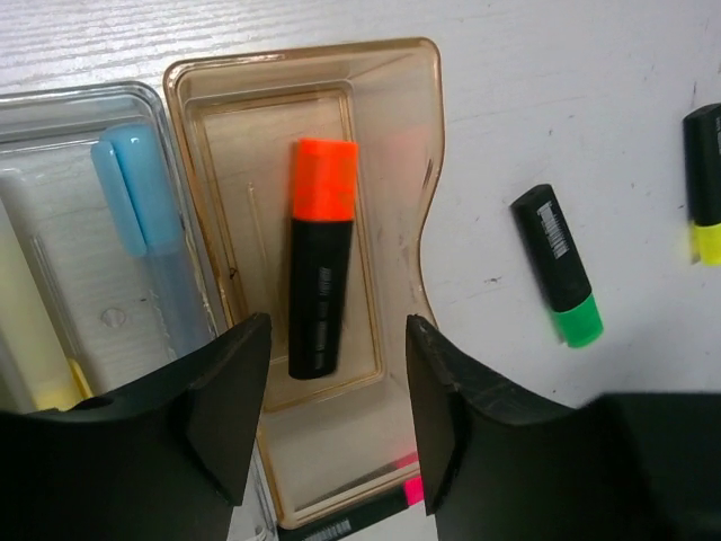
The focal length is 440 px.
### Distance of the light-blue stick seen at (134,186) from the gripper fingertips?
8.3 cm

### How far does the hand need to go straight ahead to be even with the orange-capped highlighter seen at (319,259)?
3.6 cm

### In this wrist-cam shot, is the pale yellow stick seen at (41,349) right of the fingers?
No

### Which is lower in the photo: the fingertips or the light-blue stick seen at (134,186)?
The fingertips

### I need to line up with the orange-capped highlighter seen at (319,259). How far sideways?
0.8 cm left

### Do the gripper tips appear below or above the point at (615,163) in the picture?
Below

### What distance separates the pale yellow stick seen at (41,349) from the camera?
15.8 cm

